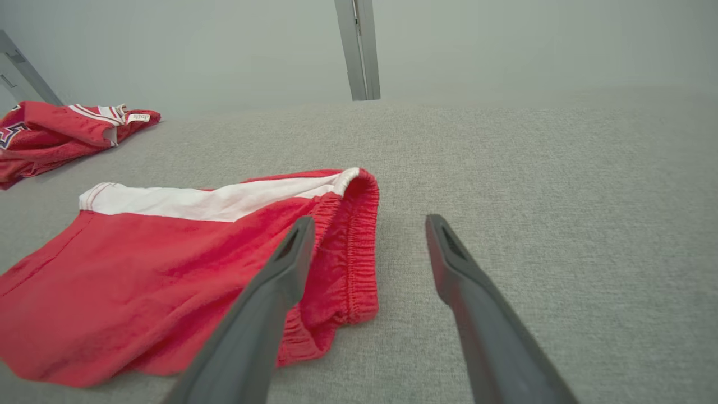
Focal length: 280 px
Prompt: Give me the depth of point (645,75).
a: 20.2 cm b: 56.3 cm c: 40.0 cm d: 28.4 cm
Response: b

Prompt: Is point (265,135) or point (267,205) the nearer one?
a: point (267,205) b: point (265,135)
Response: a

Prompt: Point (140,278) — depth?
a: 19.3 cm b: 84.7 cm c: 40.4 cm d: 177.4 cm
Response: a

